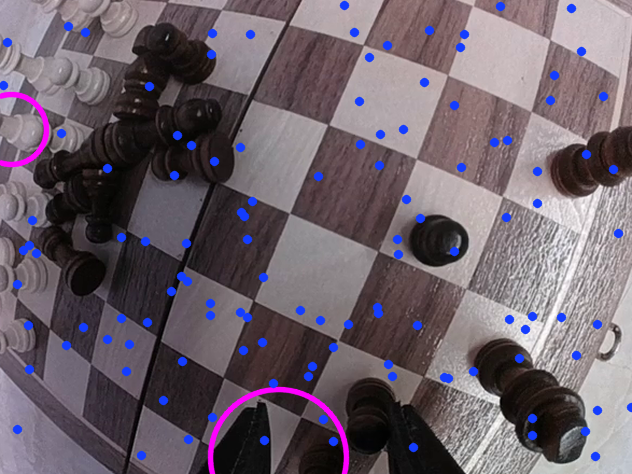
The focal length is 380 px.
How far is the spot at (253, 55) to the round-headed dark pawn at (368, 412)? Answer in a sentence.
Measured in 3D, the distance from the spot at (253, 55) to the round-headed dark pawn at (368, 412) is 12.0 centimetres.
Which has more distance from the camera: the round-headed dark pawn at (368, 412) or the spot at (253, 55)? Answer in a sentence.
Checking the spot at (253, 55) against the round-headed dark pawn at (368, 412), the farther from the camera turns out to be the spot at (253, 55).
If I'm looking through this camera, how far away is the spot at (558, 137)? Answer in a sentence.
The depth of the spot at (558, 137) is 10.3 centimetres.
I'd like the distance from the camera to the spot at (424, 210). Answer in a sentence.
The z-distance from the camera to the spot at (424, 210) is 11.2 centimetres.
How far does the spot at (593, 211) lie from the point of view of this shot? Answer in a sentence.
In this image, the depth of the spot at (593, 211) is roughly 10.1 centimetres.
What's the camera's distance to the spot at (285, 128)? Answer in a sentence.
The depth at the spot at (285, 128) is 12.0 centimetres.
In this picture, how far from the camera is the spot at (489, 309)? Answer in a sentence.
Seen from the camera, the spot at (489, 309) lies at a depth of 10.8 centimetres.
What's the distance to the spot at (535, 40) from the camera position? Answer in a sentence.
The distance between the camera and the spot at (535, 40) comes out to 10.4 centimetres.
